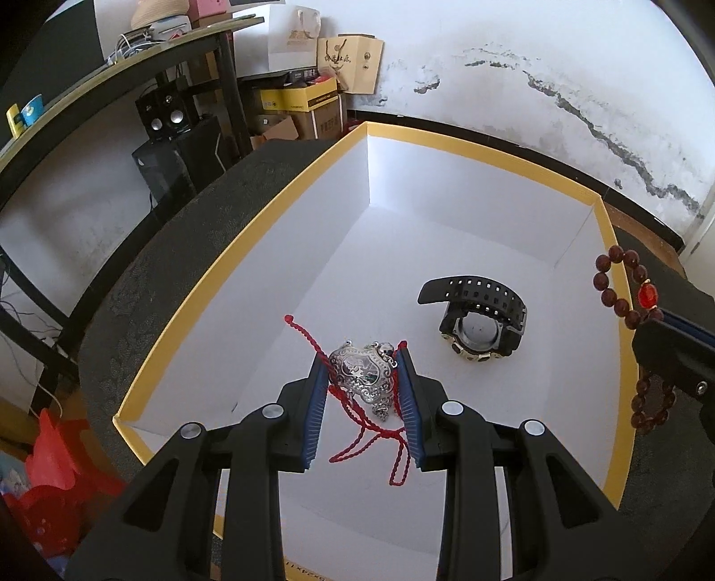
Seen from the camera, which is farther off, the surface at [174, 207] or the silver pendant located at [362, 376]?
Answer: The surface at [174, 207]
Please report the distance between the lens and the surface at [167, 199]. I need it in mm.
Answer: 876 millimeters
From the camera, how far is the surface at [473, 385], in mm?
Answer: 189 millimeters
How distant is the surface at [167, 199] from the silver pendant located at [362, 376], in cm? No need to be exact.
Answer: 117 centimeters
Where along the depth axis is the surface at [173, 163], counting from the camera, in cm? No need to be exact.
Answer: 70 centimeters
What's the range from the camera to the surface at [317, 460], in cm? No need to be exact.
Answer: 16 centimeters
